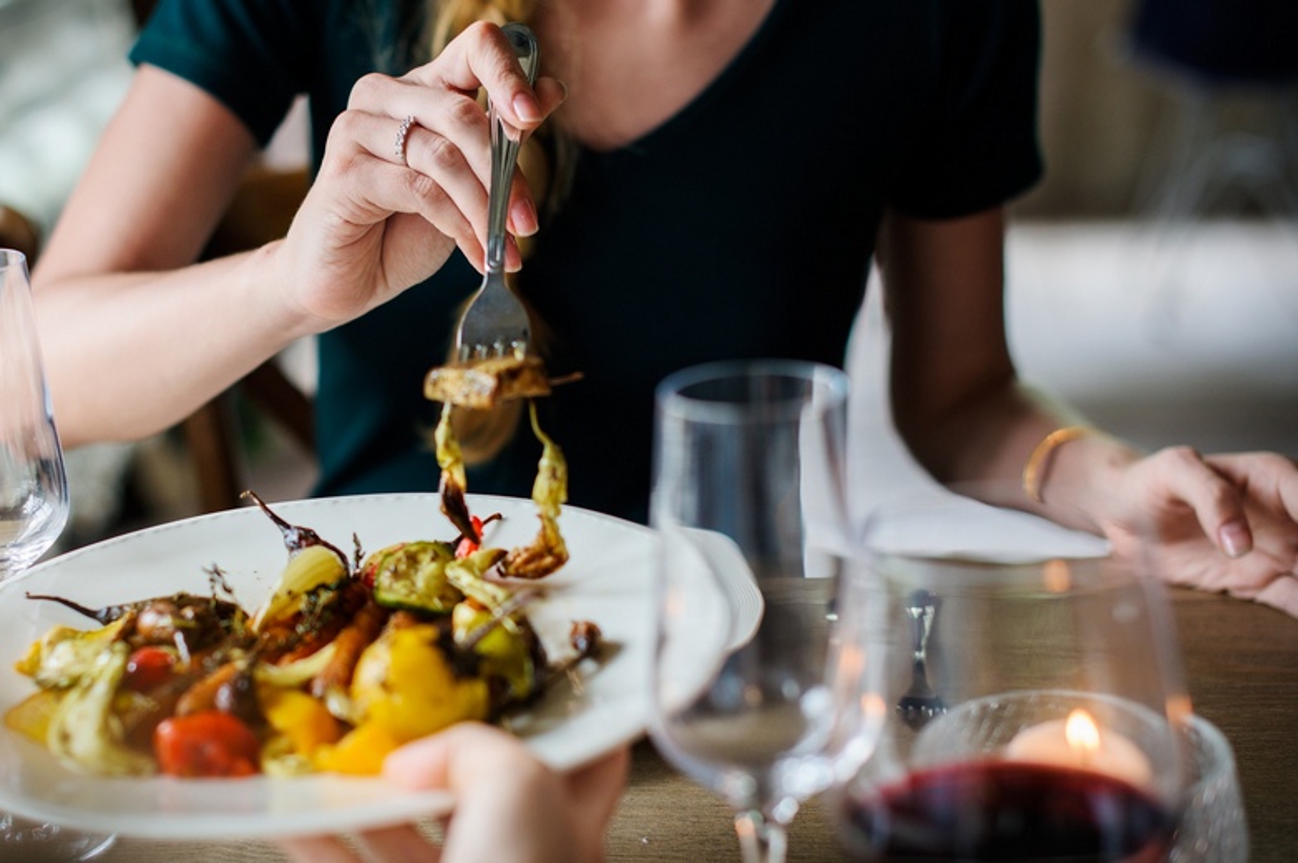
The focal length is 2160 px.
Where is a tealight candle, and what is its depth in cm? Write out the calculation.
Pixel: (1081, 749)
Edges: (1014, 736), (1149, 765)
Apparent size = sqrt((1149 - 1014)^2 + (765 - 736)^2) = 138 px
Real size: about 4.6 cm
Depth = focal length * real size / apparent size = 2160 * 4.6 / 138 = 72.0 cm
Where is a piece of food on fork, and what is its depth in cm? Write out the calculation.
Pixel: (487, 382)
Edges: (424, 387), (546, 375)
Apparent size = sqrt((546 - 424)^2 + (387 - 375)^2) = 123 px
Real size: about 5.1 cm
Depth = focal length * real size / apparent size = 2160 * 5.1 / 123 = 89.6 cm
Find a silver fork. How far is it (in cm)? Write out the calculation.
Pixel: (495, 296)
Edges: (488, 355), (518, 24)
Apparent size = sqrt((518 - 488)^2 + (355 - 24)^2) = 332 px
Real size: about 14.7 cm
Depth = focal length * real size / apparent size = 2160 * 14.7 / 332 = 95.6 cm
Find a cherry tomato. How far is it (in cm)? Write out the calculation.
Pixel: (206, 745)
Edges: (153, 742), (259, 750)
Apparent size = sqrt((259 - 153)^2 + (750 - 742)^2) = 106 px
Real size: about 3.8 cm
Depth = focal length * real size / apparent size = 2160 * 3.8 / 106 = 77.4 cm
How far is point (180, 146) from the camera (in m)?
1.275
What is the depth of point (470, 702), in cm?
78.4
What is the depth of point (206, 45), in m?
1.280
